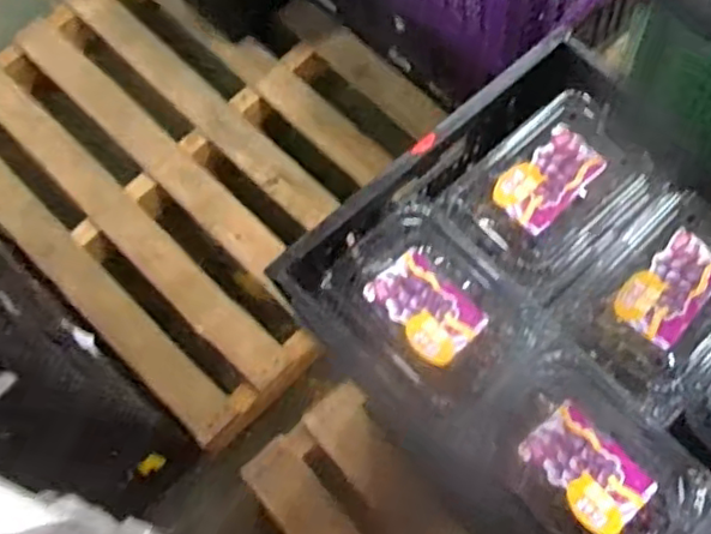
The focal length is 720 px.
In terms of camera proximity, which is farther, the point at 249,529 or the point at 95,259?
the point at 95,259

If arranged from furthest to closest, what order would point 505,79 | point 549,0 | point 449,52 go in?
point 449,52 → point 549,0 → point 505,79

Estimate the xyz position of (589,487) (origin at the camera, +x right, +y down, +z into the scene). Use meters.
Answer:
(0.194, 0.183, 0.574)

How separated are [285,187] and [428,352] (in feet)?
2.913

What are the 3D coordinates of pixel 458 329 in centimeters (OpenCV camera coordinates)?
(9.4, 5.7, 64.7)

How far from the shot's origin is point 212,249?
58.69 inches

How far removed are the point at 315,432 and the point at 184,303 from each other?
1.199 feet

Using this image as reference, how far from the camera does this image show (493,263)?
0.716 metres

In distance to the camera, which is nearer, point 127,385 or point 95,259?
point 127,385

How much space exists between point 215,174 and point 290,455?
0.612 meters

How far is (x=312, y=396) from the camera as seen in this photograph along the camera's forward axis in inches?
57.36

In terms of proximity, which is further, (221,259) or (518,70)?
(221,259)

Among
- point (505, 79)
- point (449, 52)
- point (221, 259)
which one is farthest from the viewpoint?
point (221, 259)

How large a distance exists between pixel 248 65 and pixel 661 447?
4.132 feet

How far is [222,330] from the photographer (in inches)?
55.18

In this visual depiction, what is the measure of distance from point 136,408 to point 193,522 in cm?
28.9

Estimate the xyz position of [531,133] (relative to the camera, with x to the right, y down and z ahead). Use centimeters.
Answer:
(18.1, -13.6, 72.3)

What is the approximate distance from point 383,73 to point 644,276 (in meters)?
1.012

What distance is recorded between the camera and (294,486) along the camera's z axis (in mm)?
1285

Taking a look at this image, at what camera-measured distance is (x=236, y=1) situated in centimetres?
156.7

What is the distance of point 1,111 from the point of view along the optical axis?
161.1 centimetres

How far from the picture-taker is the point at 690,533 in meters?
0.578

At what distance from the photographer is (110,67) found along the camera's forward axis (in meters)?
1.687
